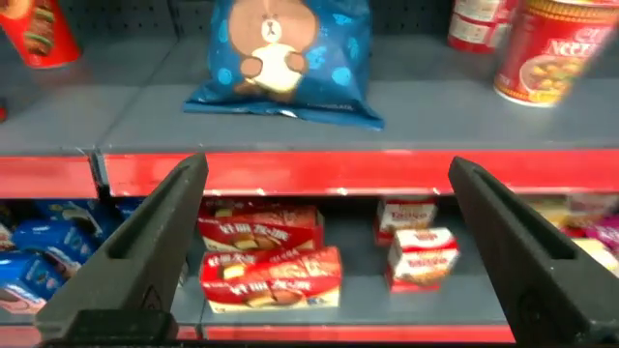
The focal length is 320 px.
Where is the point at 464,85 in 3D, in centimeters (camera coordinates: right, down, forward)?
(18.4, -10.7, 37.4)

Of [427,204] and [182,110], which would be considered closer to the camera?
[182,110]

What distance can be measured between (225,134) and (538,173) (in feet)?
0.982

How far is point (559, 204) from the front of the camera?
0.623 m

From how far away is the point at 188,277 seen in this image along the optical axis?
0.653 metres

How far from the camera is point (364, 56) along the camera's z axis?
0.318 m

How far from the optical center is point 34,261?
54.5 centimetres

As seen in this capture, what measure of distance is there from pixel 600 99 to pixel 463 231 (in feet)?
1.394

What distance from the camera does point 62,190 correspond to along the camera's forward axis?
312 mm

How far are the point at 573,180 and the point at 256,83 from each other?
31.3cm

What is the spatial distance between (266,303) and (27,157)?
429mm

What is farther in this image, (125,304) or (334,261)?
(334,261)

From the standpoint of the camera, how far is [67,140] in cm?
31.4

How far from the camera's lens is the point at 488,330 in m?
0.592

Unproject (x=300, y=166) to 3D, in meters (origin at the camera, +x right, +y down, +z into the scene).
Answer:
(-0.008, -0.009, 0.297)

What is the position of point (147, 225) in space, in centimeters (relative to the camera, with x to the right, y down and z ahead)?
(-4.4, 1.3, 8.6)

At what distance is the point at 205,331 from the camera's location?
596 millimetres

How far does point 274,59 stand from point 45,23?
348 millimetres

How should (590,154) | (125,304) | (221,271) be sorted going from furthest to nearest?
(221,271) > (590,154) > (125,304)

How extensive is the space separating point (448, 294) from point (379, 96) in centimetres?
46.5

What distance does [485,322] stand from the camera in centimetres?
59.5

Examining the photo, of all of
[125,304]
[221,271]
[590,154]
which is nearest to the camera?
[125,304]
